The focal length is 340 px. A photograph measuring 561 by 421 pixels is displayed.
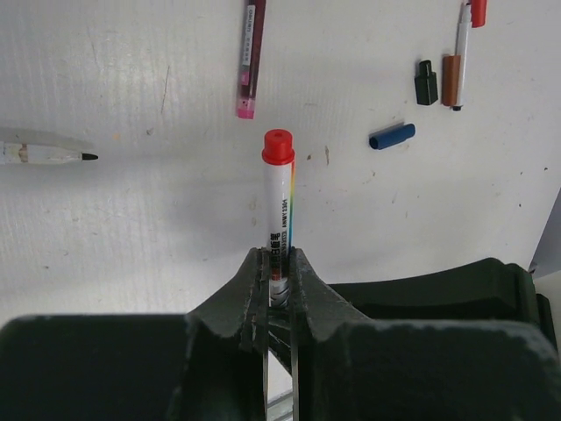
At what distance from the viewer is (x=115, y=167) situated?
0.179 m

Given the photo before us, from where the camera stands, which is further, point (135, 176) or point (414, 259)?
point (414, 259)

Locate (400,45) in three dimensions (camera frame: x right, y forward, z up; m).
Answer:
(0.089, 0.253, 0.125)

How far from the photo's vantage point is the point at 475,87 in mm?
322

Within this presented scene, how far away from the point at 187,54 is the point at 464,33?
233mm

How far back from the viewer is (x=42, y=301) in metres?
0.184

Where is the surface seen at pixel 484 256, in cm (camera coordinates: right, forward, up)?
(28.2, 47.2, -5.9)

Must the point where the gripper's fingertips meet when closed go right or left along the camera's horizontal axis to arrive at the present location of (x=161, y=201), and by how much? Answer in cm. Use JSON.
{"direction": "left", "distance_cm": 6.9}

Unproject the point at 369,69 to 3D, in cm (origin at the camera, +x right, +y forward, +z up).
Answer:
(6.4, 24.6, 10.4)

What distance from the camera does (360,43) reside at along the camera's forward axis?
23.4 centimetres

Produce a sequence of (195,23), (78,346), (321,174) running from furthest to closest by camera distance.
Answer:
(321,174) > (195,23) > (78,346)

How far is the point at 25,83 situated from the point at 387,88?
0.227 metres

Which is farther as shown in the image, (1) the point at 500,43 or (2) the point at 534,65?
(2) the point at 534,65

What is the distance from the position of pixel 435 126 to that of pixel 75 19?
0.923 ft

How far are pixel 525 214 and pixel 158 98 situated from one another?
53.3 cm

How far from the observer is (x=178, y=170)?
7.80 inches

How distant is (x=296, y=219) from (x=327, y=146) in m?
0.059

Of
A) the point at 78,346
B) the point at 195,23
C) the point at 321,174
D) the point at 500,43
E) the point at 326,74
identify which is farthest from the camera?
the point at 500,43

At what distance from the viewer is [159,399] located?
0.031m

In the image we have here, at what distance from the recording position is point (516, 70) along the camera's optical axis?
13.75 inches

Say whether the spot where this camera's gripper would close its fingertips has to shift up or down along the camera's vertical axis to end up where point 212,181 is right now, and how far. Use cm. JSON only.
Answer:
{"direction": "up", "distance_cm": 3.8}

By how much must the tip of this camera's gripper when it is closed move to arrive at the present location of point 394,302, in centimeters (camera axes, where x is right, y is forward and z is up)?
(5.0, 0.2, -2.1)

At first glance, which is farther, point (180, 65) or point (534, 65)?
point (534, 65)

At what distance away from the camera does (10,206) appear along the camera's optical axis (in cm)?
16.1

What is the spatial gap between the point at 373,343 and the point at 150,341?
2.1cm

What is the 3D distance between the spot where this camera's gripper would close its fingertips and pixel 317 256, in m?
0.143

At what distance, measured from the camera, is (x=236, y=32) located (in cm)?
18.7
